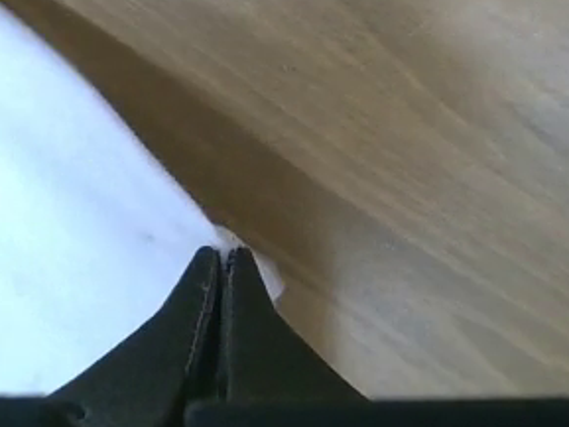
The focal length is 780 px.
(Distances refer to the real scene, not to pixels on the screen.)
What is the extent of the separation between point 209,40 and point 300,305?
81 mm

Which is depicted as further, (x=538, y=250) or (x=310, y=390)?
(x=538, y=250)

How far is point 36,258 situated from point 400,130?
0.107m

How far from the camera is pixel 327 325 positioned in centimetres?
23.1

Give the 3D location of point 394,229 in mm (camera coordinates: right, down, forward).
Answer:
(31, 4, 220)

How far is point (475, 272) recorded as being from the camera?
221mm

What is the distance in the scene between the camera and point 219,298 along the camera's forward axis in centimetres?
12.1

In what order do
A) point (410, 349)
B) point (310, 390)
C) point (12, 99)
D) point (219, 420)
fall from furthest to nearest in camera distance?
point (410, 349), point (12, 99), point (310, 390), point (219, 420)

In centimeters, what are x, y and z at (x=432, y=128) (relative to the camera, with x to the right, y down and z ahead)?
(4.0, -2.3, 20.9)

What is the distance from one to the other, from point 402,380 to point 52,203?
0.114 m

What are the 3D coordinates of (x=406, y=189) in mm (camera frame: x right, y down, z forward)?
(34, -7, 216)

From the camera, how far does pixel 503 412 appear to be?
3.5 cm

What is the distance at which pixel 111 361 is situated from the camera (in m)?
0.093

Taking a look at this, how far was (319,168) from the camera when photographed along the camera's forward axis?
0.711 feet

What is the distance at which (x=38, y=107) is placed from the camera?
0.203 m

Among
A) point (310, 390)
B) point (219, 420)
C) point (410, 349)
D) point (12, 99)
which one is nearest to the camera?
point (219, 420)

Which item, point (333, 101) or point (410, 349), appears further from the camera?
point (410, 349)

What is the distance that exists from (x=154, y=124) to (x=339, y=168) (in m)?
0.054

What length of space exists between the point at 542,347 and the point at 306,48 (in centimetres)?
10.8

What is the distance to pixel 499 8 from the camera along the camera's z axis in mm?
197

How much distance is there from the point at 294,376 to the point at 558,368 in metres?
0.161

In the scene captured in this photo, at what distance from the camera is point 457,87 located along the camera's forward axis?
20.5 centimetres

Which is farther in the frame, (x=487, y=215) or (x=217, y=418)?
(x=487, y=215)
